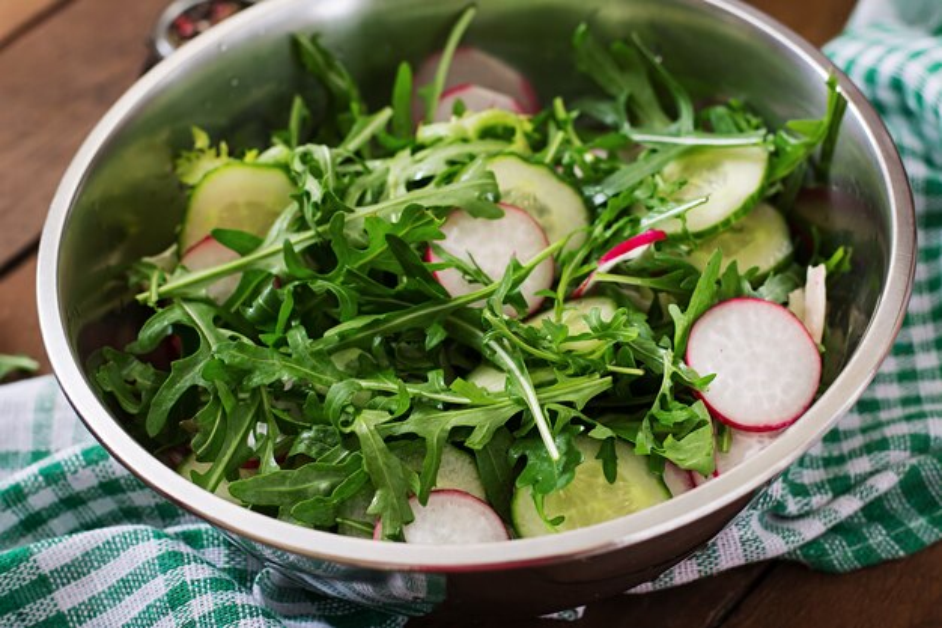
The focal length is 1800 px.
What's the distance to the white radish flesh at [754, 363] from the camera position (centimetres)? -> Roughly 48.7 centimetres.
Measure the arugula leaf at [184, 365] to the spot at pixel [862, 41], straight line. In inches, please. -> They're about 11.1 inches apart.
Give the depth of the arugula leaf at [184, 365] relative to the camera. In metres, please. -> The arugula leaf at [184, 365] sits about 0.498 metres away.
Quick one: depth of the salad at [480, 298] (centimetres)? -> About 49.6 centimetres.
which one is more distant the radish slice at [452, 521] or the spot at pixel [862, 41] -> The spot at pixel [862, 41] is further away.
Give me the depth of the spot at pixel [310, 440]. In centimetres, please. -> Looks like 48.1 centimetres.
